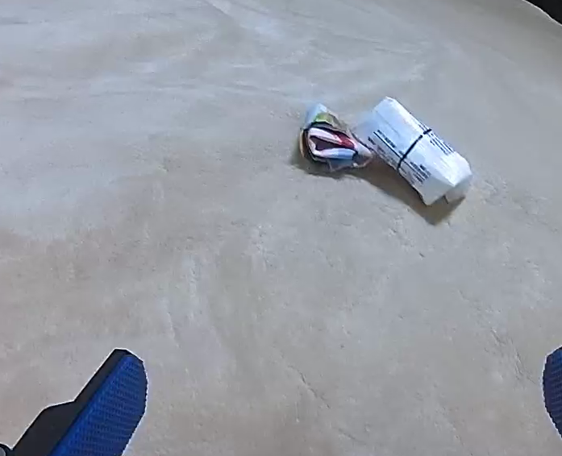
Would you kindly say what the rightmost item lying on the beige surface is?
A white wrapped packet with printing
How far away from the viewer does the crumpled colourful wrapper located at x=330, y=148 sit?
31.6 cm
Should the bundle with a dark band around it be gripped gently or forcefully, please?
Gently
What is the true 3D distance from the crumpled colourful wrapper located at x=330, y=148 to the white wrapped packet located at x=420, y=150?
5.8 cm
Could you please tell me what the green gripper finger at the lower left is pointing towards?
That gripper finger is blue.
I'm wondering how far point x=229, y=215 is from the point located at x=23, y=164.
12.6 cm
